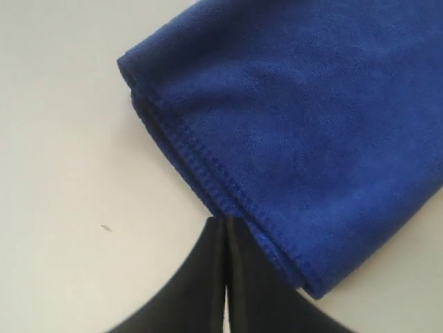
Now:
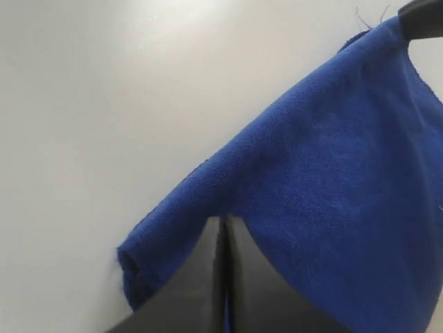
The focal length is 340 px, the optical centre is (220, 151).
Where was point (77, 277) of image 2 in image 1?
[108, 105]
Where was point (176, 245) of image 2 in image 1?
[180, 78]
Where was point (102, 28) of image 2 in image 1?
out of view
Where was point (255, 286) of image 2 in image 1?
on the gripper
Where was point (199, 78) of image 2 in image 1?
out of view
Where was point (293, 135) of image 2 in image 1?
out of view
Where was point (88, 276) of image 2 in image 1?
[117, 106]
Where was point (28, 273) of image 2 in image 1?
[72, 100]
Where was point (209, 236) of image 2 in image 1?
on the gripper
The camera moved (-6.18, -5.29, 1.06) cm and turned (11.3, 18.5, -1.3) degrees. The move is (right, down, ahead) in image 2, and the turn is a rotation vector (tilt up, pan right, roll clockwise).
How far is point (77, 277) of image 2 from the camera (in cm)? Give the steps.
In image 1: (108, 105)
Lens distortion: small
Without the rotation = (108, 105) rotated by (-11.3, -18.5, 1.3) degrees = (-32, 166)
Disparity in y = 166 - 277 = -111 px
Pixels from centre = 166 - 151 = 15 px
Depth = (focal length * move down - pixels from centre * move ahead) / disparity = (340 * (-5.29) - 15 * 1.06) / (-111) = (-1798.6 - 15.9) / (-111) = -1814.5 / (-111) = 16.3 cm
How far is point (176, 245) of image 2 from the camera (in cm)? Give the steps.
In image 1: (180, 78)
Lens distortion: small
Without the rotation = (180, 78) rotated by (-11.3, -18.5, 1.3) degrees = (63, 141)
Disparity in x = 63 - 176 = -113 px
Pixels from centre = 63 - 220 = -157 px
Depth = (focal length * move right - pixels from centre * move ahead) / disparity = (340 * (-6.18) - (-157) * 1.06) / (-113) = (-2101.2 - (-166.42)) / (-113) = -1934.78 / (-113) = 17.1 cm
